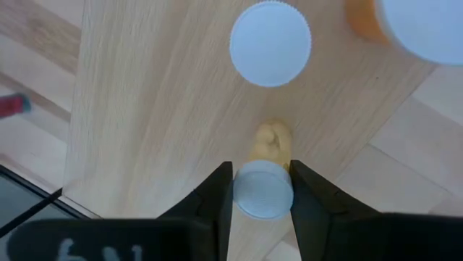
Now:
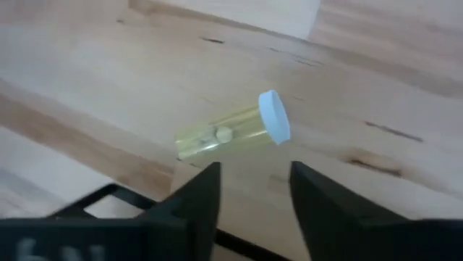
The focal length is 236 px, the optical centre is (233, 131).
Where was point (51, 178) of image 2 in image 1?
out of view
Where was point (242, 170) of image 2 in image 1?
out of view
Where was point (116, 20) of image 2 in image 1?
out of view
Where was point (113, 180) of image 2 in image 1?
out of view
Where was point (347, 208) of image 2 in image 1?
on the gripper
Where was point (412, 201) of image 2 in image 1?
out of view
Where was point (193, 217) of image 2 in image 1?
on the gripper
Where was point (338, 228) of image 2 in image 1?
on the gripper
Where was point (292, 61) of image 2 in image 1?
out of view
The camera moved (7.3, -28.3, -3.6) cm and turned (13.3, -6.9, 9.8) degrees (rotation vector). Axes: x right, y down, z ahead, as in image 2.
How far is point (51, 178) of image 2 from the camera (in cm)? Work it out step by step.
Same point in image 1: out of view, so can't triangulate
Estimated depth ~ 20.5 cm
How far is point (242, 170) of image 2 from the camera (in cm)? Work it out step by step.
Same point in image 1: out of view, so can't triangulate
Estimated depth ~ 14.8 cm
